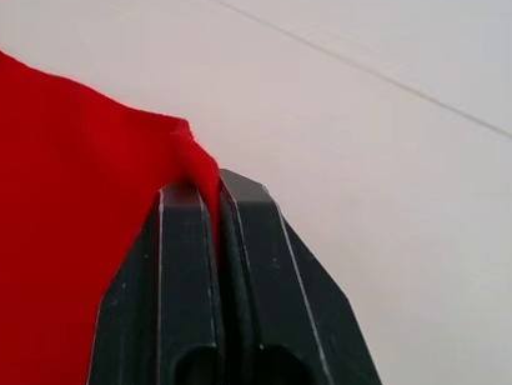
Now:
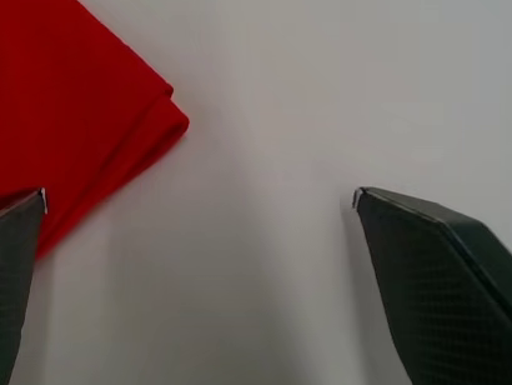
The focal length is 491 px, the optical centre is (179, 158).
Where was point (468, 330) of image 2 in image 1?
on the gripper
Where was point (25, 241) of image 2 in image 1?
on the gripper
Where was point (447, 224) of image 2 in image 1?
on the gripper
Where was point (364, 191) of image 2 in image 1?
on the gripper
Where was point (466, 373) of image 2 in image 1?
on the gripper
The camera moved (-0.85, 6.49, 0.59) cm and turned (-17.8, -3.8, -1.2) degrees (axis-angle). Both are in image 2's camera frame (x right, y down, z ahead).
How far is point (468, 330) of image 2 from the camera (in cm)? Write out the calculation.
In image 1: it moves with the camera, so can't triangulate
Depth ≈ 6.4 cm
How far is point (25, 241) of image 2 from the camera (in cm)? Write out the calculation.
In image 1: it moves with the camera, so can't triangulate
Depth ≈ 9.0 cm
